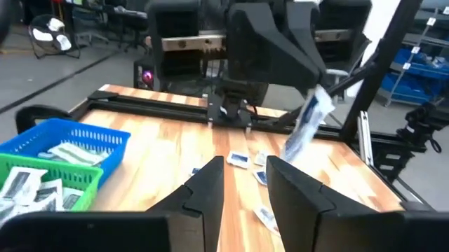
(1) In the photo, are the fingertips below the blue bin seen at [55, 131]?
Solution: Yes.
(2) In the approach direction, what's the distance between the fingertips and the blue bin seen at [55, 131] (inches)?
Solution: 11.4 inches.
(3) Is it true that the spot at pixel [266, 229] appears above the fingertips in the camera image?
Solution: No.
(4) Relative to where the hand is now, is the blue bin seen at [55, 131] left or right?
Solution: Hmm, left.
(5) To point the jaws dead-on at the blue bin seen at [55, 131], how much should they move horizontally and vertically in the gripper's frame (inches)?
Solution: Move 12.8 inches left and 3.6 inches down.
